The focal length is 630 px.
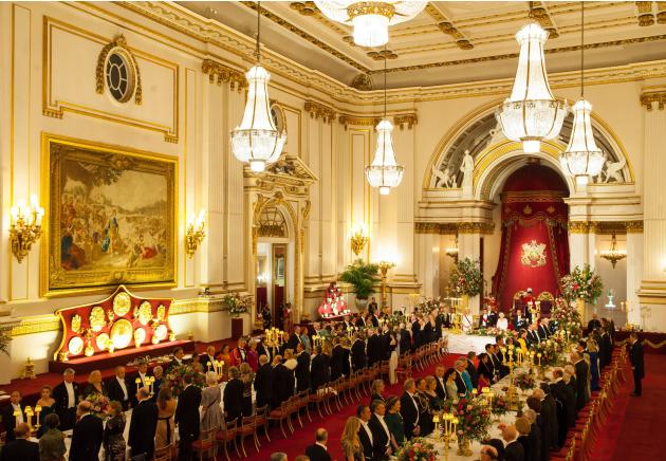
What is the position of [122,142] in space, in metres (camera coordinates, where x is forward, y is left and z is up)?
(14.23, 4.75, 1.99)

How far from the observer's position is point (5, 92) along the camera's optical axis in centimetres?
1167

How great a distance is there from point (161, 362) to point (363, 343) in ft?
13.7

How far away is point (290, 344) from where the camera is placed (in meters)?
13.5

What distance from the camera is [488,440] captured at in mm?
7152

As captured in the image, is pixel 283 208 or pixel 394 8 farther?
pixel 283 208

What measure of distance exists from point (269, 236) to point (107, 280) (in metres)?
6.53

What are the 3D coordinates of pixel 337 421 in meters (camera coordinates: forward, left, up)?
(11.52, -0.09, -3.48)

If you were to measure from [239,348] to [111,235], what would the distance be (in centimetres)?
400

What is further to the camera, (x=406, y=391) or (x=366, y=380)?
(x=366, y=380)

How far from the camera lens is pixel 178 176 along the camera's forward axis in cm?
1587

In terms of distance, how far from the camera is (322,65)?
22.1 meters

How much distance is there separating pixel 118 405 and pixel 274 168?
488 inches

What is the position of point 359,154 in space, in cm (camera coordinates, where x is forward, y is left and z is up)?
(2398, -102, 287)

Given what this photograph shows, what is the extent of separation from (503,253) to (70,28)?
18.0 m

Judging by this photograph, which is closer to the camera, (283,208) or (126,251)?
(126,251)

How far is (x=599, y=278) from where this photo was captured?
20234 mm

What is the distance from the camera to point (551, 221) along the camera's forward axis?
2450 centimetres

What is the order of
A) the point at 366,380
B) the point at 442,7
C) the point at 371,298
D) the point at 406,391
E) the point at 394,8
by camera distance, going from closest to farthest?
the point at 394,8 < the point at 406,391 < the point at 366,380 < the point at 442,7 < the point at 371,298

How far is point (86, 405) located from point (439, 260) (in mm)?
18281

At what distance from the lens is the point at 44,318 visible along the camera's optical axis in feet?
40.3

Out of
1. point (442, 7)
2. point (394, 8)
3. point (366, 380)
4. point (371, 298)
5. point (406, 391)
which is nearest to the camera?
point (394, 8)

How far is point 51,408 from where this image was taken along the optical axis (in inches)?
336
